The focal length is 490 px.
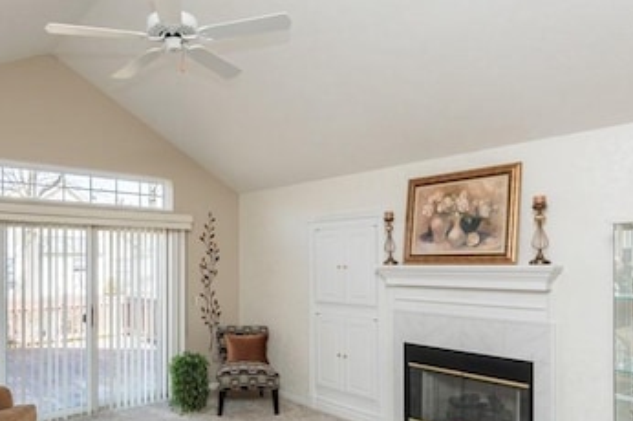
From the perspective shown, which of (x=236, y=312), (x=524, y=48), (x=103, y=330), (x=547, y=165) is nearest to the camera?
(x=524, y=48)

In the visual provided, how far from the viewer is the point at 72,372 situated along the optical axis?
441 cm

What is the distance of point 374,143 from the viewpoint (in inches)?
176

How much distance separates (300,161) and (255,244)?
1384 millimetres

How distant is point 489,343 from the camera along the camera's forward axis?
156 inches

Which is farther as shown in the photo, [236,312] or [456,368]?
[236,312]

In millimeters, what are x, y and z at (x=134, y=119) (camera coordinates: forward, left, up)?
(5275, 2029, 980)

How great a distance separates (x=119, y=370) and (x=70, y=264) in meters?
1.25

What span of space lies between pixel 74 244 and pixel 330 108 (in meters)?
2.77

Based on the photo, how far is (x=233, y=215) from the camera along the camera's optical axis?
20.1ft

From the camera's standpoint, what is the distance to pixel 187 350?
17.6ft

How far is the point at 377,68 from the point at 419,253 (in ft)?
5.24

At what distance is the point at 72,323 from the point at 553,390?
13.6 ft

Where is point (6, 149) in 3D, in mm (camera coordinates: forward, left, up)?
(4268, 2917, 578)

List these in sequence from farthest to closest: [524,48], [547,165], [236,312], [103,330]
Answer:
1. [236,312]
2. [103,330]
3. [547,165]
4. [524,48]

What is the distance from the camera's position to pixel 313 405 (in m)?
5.11

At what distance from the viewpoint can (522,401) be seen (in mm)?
3732

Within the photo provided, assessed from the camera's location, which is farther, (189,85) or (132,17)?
(189,85)

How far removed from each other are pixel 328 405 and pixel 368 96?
3072 millimetres

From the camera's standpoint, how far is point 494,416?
3.87m

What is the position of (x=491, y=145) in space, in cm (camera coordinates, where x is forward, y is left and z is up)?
(411, -127, 46)

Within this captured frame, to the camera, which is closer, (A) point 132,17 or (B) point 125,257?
(A) point 132,17

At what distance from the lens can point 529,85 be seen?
3459 mm
